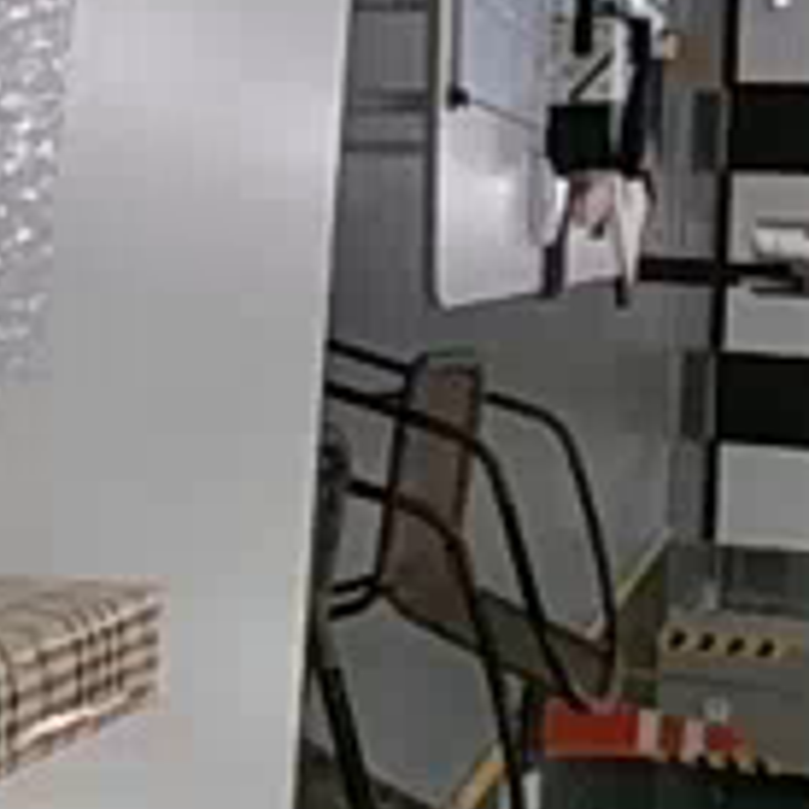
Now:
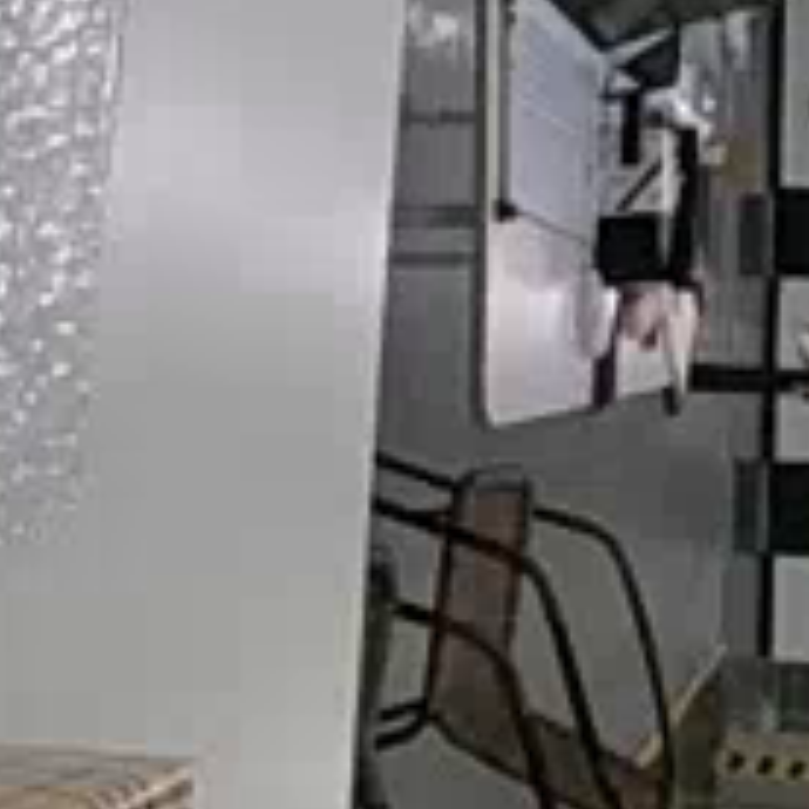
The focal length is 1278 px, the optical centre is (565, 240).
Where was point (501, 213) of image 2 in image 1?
[452, 100]
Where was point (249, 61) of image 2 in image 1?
out of view
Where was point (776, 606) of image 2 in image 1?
[720, 492]
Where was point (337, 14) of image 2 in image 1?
out of view
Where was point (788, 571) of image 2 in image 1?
[732, 459]
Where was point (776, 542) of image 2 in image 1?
[722, 430]
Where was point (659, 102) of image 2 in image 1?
out of view
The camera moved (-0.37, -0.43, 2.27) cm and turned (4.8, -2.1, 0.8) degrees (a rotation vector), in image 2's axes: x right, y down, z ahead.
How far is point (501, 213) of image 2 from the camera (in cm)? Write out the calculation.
Match in image 1: (452, 100)
Lens distortion: small
Corrected for the turn = (452, 100) rotated by (-4.8, 2.1, -0.8) degrees = (498, 209)
Shift in y = 209 - 213 = -4 px, too small to triangulate
Depth ≈ 123.4 cm
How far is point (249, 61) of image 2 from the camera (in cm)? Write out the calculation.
Match in image 1: out of view, so can't triangulate
Depth ≈ 54.4 cm
